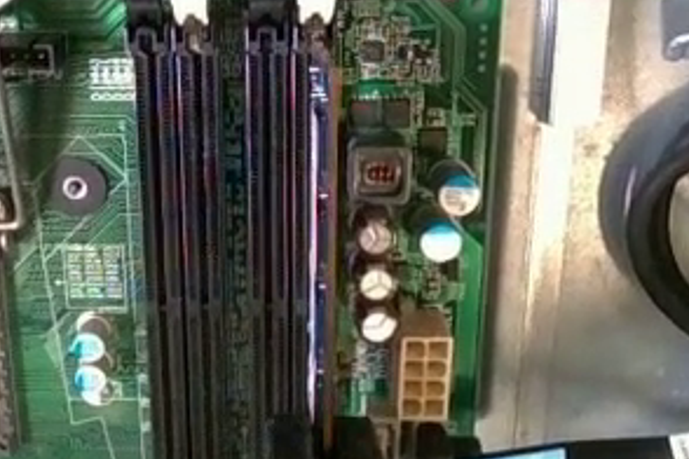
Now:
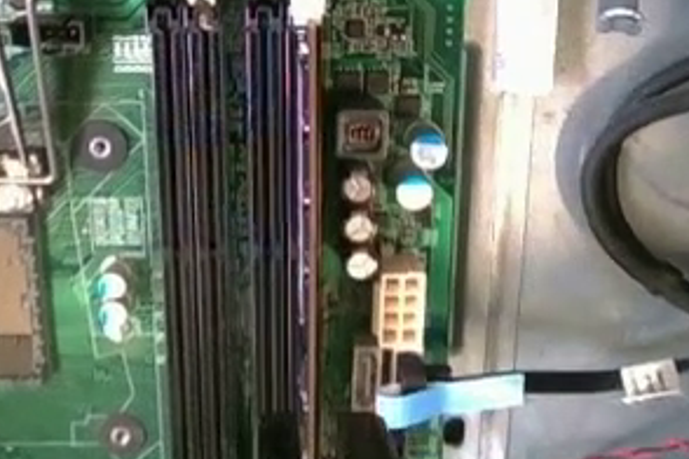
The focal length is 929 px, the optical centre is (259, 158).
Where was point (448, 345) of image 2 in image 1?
[475, 408]
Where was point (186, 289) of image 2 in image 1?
[174, 347]
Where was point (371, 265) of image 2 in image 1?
[389, 325]
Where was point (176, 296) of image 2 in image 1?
[163, 355]
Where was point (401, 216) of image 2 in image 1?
[424, 267]
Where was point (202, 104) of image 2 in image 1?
[193, 138]
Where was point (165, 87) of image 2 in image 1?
[149, 119]
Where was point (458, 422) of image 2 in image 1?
out of view
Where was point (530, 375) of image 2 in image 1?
[571, 449]
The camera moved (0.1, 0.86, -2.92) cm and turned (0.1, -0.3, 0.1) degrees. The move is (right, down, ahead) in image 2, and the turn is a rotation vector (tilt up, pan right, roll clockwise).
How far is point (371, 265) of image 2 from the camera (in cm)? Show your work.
Match in image 1: (389, 325)
Lens distortion: small
With the camera's turn undone = (389, 325) rotated by (-0.1, 0.3, -0.1) degrees = (394, 327)
Parallax in y = 327 - 265 = 62 px
Pixels from centre = 327 - 158 = 169 px
Depth = (focal length · move down - pixels from centre · move ahead) / parallax = (929 · 0.86 - 169 · (-2.92)) / 62 = (798.94 - (-493.48)) / 62 = 1292.42 / 62 = 20.8 cm
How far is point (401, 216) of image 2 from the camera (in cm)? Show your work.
Match in image 1: (424, 267)
Lens distortion: small
With the camera's turn undone = (424, 267) rotated by (-0.1, 0.3, -0.1) degrees = (429, 268)
Parallax in y = 268 - 216 = 52 px
Pixels from centre = 268 - 158 = 110 px
Depth = (focal length · move down - pixels from centre · move ahead) / parallax = (929 · 0.86 - 110 · (-2.92)) / 52 = (798.94 - (-321.2)) / 52 = 1120.14 / 52 = 21.5 cm
